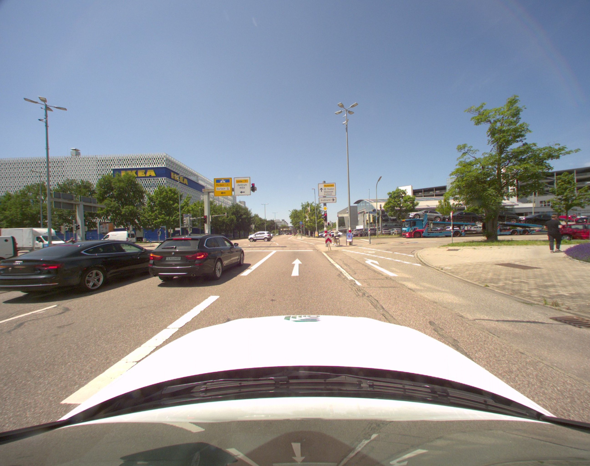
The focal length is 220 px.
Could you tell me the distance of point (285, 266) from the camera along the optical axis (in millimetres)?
9854

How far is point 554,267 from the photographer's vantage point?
24.9ft

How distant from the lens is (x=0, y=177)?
7311 cm

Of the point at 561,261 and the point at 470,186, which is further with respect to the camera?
the point at 470,186

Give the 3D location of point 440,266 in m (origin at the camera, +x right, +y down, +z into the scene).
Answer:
(6.04, 1.46, 9.44)

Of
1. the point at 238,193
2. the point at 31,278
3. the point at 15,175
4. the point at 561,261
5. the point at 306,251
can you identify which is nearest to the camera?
the point at 31,278

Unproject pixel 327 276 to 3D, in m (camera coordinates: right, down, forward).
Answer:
(0.98, 1.51, 7.51)

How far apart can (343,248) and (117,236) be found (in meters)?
42.2

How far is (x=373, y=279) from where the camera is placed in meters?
7.13

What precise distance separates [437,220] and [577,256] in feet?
82.7

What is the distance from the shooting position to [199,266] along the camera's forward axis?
6.17 meters

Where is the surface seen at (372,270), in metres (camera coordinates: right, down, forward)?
(2.95, 1.53, 8.82)

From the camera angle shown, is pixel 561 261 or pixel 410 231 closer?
pixel 561 261

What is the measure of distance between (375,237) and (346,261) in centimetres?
2705

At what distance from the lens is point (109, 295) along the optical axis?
18.4 ft

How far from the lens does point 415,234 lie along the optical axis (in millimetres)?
31915

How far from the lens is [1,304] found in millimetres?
5121

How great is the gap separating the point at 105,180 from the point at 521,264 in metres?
77.8

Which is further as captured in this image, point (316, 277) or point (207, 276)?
point (316, 277)

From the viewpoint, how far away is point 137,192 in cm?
6005

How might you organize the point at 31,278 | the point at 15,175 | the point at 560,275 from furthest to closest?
the point at 15,175
the point at 560,275
the point at 31,278

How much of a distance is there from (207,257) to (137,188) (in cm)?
6915

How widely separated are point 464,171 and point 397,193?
17.5 m
